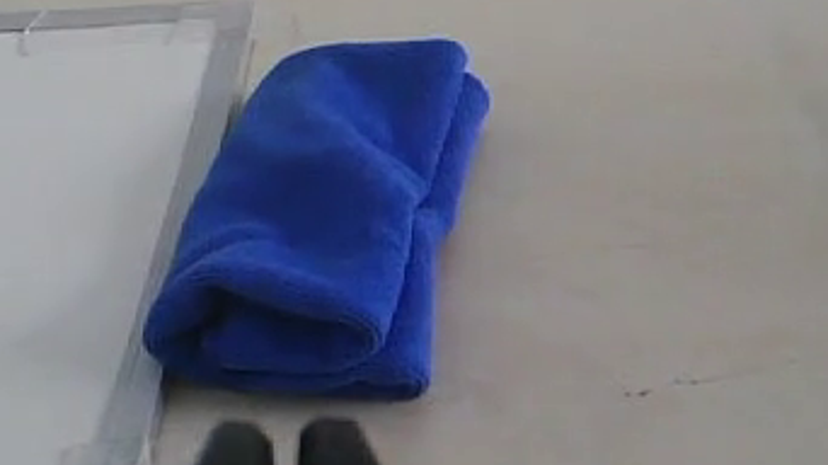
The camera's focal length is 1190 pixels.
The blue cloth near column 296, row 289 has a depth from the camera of 0.34 m.
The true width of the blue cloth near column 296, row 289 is 0.08 m.
